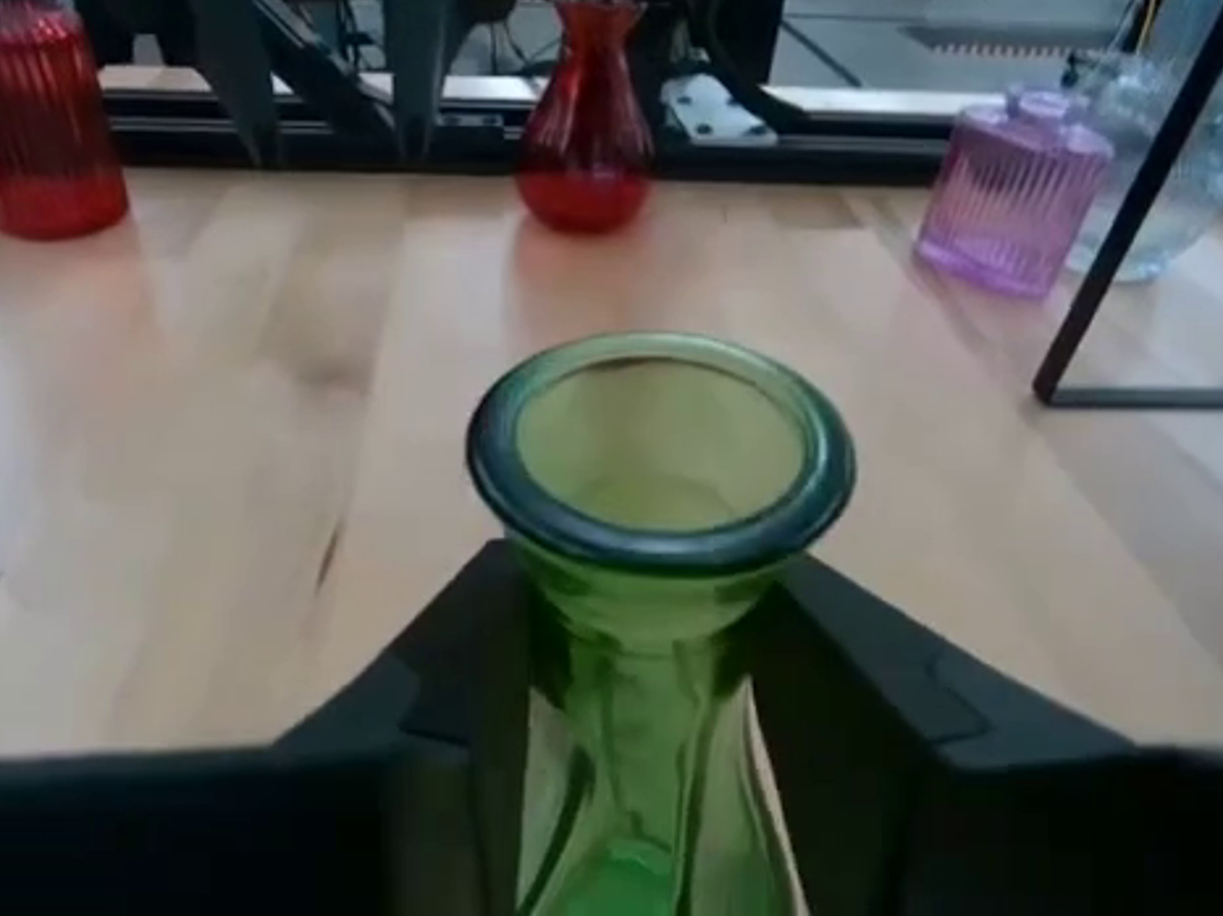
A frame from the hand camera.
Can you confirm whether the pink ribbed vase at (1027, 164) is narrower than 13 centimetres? Yes
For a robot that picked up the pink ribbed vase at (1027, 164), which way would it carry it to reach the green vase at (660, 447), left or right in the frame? Left
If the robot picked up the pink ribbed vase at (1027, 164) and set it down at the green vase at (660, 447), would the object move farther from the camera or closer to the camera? Closer
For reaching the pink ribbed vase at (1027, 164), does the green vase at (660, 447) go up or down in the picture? Up
